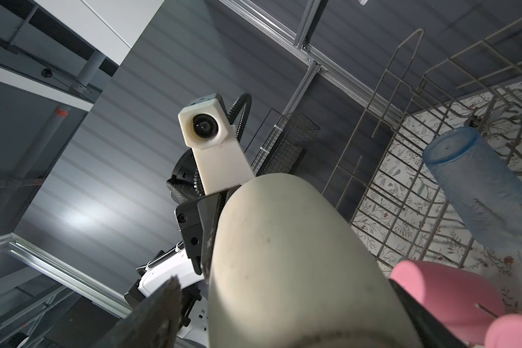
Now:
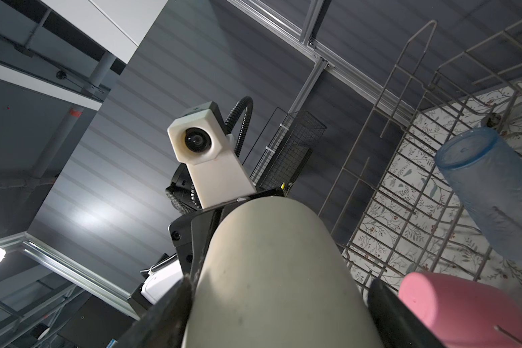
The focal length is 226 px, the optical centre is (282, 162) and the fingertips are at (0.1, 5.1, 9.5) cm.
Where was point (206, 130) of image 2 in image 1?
[213, 116]
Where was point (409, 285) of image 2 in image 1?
[400, 272]
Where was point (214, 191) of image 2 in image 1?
[217, 177]
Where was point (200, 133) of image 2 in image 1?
[208, 120]
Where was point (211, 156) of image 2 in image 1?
[217, 142]
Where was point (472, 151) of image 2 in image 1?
[455, 148]
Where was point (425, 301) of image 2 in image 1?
[415, 285]
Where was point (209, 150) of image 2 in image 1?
[216, 136]
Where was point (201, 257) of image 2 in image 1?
[211, 229]
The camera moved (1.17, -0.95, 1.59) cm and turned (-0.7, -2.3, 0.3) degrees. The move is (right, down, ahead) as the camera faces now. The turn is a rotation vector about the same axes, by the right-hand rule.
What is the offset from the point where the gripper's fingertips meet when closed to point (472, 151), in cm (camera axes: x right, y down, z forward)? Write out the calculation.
Same point in image 1: (455, 148)
Lens distortion: small
With the camera's turn undone = (455, 148) rotated by (0.7, 2.3, -0.3) degrees = (470, 144)
Shift in y = 144 - 151 = -7 px, too small to triangulate
Estimated depth ≈ 25.1 cm
Right of the camera ≈ 21.2 cm
Down from the camera ≈ -1.1 cm
From the fingertips = (right, down, depth) - fingertips = (21.2, -1.1, 25.1) - (0.1, 5.1, 9.5) = (21.1, -6.2, 15.6) cm
Between the fingers? no
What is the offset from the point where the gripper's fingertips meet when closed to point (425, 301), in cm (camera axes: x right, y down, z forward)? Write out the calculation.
Same point in image 1: (415, 285)
Lens distortion: small
With the camera's turn undone = (415, 285) rotated by (0.7, 2.3, -0.3) degrees = (427, 284)
Shift in y = 284 - 301 = -17 px
Pixels from centre = 284 - 162 = 122 px
Depth = (focal length · move down - pixels from centre · move ahead) / shift = (226 · (-0.95) - 122 · 1.59) / (-17) = (-214.7 - 193.98) / (-17) = -408.68 / (-17) = 24.0 cm
Right of the camera ≈ 15.3 cm
Down from the camera ≈ 13.7 cm
From the fingertips = (right, down, depth) - fingertips = (15.3, 13.7, 24.0) - (0.1, 5.1, 9.5) = (15.2, 8.6, 14.5) cm
Between the fingers? no
